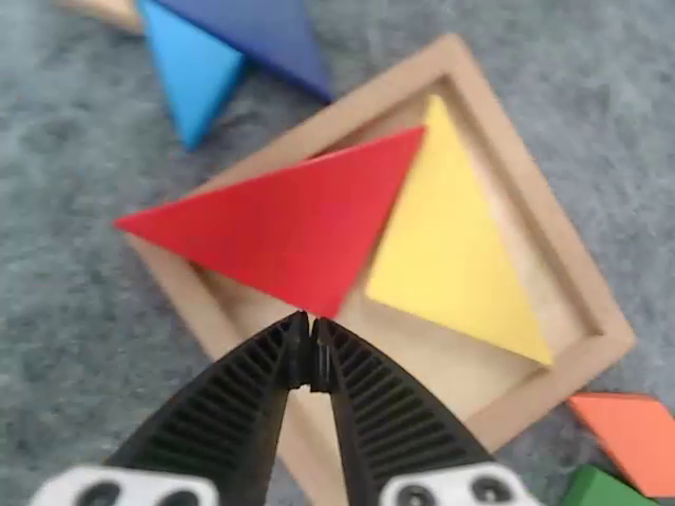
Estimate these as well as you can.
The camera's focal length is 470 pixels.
> I need to know if the red triangle located at <285, 227> is closer than 60 millimetres to the camera.
no
> From where this photo was taken, how far away is the yellow triangle located at <454, 254>?
154 millimetres or so.
> the depth at the surface at <54, 251>?
144 millimetres.
> Is the surface at <132, 369> less than 190 millimetres away from where the picture was taken?
yes
> From this vantage point, how far off is the surface at <42, 399>?
Maybe 144 millimetres.
> Guess how far the surface at <152, 193> is from the lens.
148 millimetres.
> Range to the surface at <457, 238>?
Depth: 154 millimetres.
